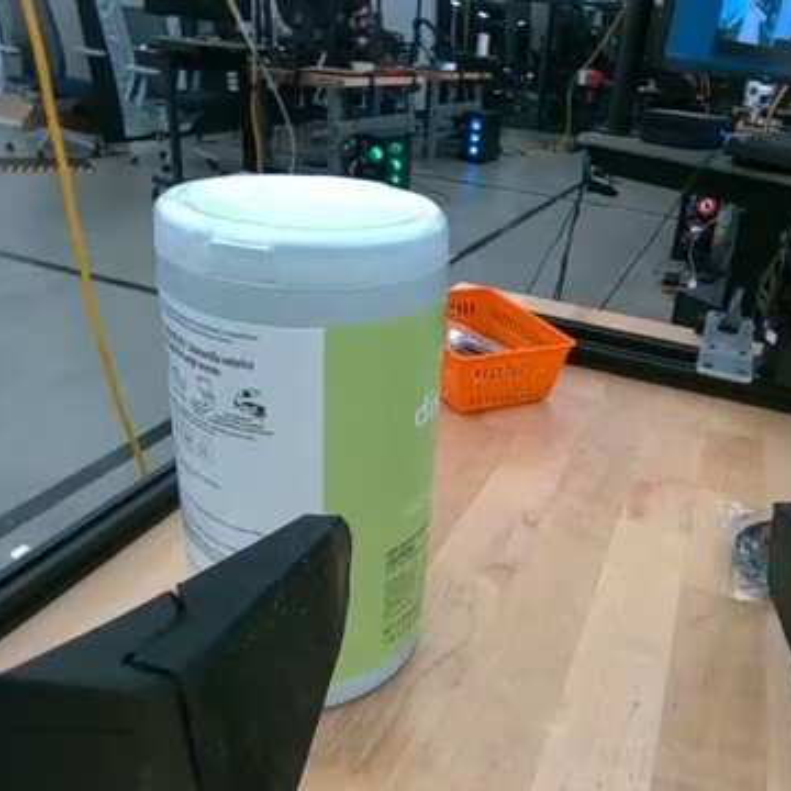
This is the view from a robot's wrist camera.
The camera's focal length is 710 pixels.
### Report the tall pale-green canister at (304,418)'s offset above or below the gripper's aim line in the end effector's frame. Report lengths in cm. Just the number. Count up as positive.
-3.4

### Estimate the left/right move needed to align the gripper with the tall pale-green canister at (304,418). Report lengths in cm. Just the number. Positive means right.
-7.6

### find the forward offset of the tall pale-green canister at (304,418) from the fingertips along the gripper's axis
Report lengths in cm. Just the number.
13.4

